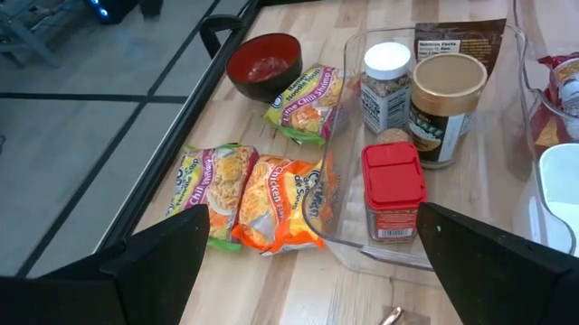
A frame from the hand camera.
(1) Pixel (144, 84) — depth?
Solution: 227.9 cm, roughly.
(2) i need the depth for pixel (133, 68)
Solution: Estimated at 247.9 cm.
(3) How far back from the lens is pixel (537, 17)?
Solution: Pixel (537, 17) sits about 42.9 cm away.
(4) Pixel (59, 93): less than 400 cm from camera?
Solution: Yes.
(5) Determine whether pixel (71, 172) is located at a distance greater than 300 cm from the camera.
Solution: No.
